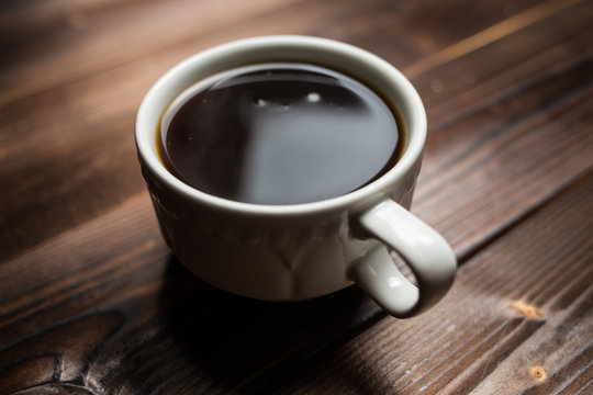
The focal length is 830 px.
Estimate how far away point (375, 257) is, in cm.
25.2
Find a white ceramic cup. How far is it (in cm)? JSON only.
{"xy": [306, 227], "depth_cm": 23.3}
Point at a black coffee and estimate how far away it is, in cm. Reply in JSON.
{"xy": [278, 134], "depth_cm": 27.7}
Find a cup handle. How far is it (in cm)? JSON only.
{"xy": [412, 252], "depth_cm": 22.4}
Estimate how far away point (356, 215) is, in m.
0.23
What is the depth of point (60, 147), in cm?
33.7
